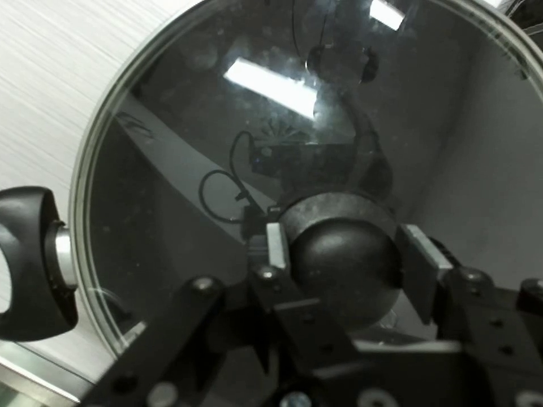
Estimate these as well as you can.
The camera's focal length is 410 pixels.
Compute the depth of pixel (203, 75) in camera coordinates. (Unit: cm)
Approximately 19.3 cm
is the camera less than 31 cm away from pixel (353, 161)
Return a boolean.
True
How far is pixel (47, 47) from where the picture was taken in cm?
Approximately 28.8 cm
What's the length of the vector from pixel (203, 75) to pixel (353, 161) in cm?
Approximately 8.3 cm
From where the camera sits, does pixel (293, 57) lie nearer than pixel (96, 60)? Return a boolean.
True
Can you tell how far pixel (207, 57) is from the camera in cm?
Approximately 19.1 cm
